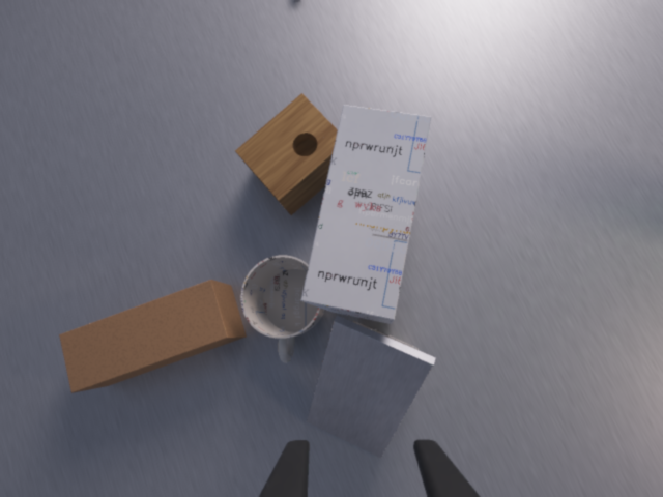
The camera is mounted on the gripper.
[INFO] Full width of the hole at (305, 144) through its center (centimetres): 3.0
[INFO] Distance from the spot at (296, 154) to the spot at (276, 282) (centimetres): 16.3
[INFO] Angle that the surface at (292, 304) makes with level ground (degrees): 0
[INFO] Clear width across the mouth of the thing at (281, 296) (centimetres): 8.9
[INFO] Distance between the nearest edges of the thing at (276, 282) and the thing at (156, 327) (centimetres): 2.7
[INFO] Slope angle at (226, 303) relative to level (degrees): 90
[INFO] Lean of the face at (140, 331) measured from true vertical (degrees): 90
